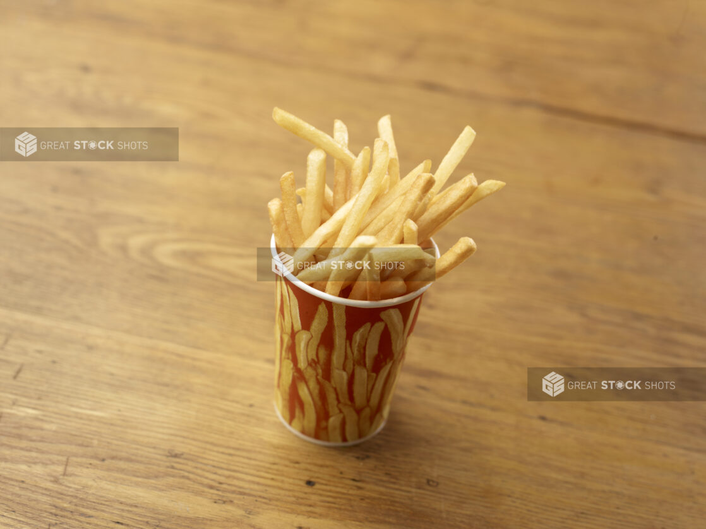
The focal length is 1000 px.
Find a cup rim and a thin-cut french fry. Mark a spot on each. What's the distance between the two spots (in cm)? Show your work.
Cup rim: pixel (346, 300), depth ≈ 49.4 cm
Thin-cut french fry: pixel (363, 198), depth ≈ 48.5 cm
Difference across the image ≈ 5.0 cm
Depth difference = 49.4 − 48.5 = 0.9 cm
Total distance = √(difference across the image² + depth difference²) = √(5.0² + 0.9²) = 5.1 cm
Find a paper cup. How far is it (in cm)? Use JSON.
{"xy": [337, 360], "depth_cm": 52.3}
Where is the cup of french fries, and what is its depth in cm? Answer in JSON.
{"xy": [355, 274], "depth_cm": 48.9}
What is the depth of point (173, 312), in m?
0.624
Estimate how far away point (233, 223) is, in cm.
70.4
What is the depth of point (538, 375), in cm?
62.0
